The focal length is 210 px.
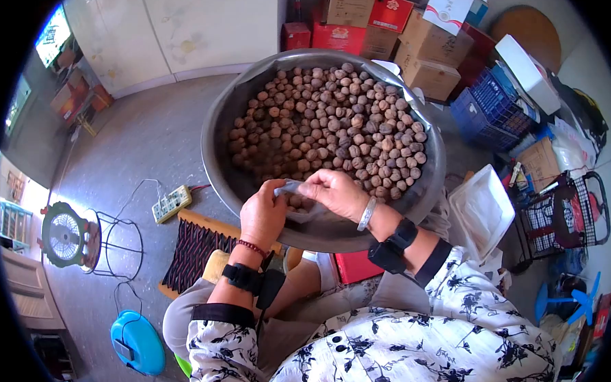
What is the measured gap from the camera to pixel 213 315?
0.26 meters

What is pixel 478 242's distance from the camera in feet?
1.62

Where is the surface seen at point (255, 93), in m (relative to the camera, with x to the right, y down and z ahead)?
(-0.169, -0.324, 0.634)

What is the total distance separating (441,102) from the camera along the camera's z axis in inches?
48.59

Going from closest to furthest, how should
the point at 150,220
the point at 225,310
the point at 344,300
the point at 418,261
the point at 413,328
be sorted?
the point at 413,328, the point at 225,310, the point at 418,261, the point at 344,300, the point at 150,220

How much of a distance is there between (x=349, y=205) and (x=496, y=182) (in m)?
0.69

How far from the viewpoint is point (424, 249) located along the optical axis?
0.30 meters

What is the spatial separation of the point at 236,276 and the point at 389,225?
9.96 inches

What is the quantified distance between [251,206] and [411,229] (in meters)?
0.27

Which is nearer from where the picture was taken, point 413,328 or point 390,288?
point 413,328

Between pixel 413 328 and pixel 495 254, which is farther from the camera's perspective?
pixel 495 254

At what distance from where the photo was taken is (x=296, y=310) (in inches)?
19.07

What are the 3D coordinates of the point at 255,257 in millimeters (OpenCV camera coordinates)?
(-78, 103, 310)

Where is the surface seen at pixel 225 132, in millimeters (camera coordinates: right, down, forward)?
(-232, -170, 567)

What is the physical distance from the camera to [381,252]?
310 mm

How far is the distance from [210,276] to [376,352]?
1.279 feet

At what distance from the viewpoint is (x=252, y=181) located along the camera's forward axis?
1.829 ft

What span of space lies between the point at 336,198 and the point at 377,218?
0.07 m

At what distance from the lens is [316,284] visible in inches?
20.49

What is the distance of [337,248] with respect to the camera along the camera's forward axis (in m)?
0.39

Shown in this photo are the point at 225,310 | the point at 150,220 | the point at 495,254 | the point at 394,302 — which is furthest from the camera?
the point at 150,220

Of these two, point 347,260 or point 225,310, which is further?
point 347,260

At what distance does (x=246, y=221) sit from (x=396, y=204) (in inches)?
16.28
